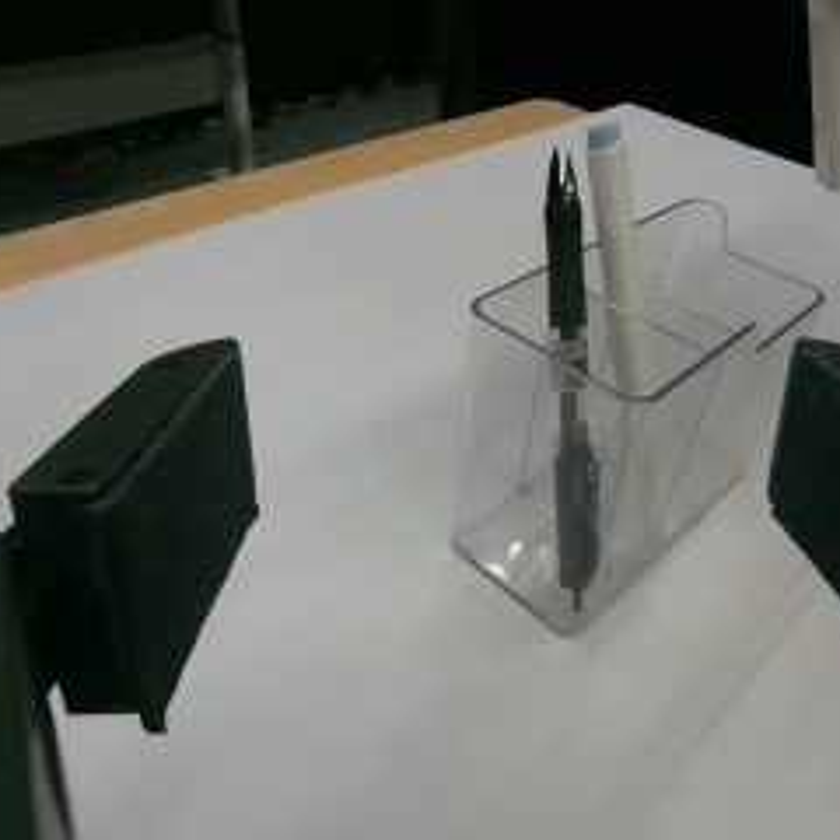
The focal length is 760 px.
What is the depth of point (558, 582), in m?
0.24
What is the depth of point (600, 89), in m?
1.05
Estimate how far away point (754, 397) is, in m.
0.26
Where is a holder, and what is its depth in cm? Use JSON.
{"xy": [670, 404], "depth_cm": 19.7}
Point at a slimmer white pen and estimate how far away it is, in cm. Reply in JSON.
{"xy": [617, 250], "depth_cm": 23.9}
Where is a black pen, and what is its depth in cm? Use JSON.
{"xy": [579, 470], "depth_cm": 21.1}
